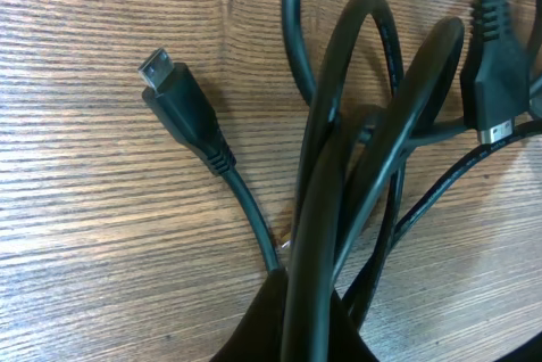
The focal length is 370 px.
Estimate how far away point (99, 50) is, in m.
0.115
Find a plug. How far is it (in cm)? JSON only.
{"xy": [175, 98], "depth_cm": 11.1}
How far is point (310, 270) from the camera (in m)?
0.067
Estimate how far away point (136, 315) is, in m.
0.132
